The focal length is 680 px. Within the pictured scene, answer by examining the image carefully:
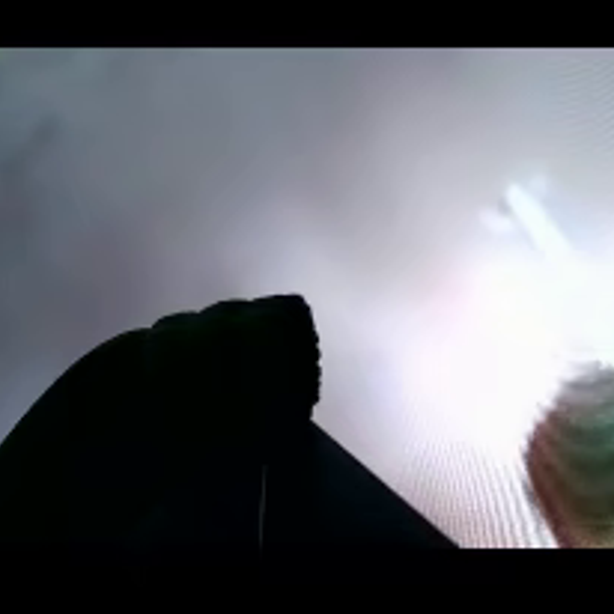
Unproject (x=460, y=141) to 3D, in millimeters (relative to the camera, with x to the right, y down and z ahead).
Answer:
(67, -73, 310)

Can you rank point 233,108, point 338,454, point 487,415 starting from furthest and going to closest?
point 233,108 > point 487,415 > point 338,454

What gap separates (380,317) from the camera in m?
0.305

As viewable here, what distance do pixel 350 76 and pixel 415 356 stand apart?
0.483 ft

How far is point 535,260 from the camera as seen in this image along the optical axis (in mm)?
282

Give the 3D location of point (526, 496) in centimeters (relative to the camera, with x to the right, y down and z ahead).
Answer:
(8.3, 7.2, 26.4)

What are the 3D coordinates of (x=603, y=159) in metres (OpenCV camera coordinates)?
(0.117, -0.058, 0.282)

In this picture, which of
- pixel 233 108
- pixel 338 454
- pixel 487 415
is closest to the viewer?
pixel 338 454

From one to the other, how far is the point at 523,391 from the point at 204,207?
19.1 cm

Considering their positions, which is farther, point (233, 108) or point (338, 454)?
point (233, 108)

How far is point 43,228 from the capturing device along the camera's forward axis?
0.427 metres

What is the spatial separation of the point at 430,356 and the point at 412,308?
0.074ft

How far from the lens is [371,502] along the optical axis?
0.117 meters

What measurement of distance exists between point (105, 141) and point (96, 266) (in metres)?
0.081

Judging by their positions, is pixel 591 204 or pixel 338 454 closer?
pixel 338 454

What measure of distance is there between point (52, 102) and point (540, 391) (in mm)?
362

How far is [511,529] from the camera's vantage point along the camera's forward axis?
26.3 centimetres

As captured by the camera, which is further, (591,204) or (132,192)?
(132,192)

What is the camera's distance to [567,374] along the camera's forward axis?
266 mm

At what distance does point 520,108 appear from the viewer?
30.2cm

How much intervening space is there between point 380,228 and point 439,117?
0.185 ft

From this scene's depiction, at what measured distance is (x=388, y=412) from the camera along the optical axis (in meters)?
0.294

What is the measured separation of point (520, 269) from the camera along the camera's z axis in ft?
0.929
